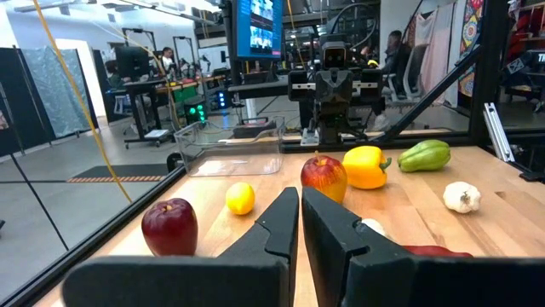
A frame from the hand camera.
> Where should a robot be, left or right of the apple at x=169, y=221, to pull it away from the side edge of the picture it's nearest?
right
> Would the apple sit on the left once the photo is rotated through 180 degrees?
no
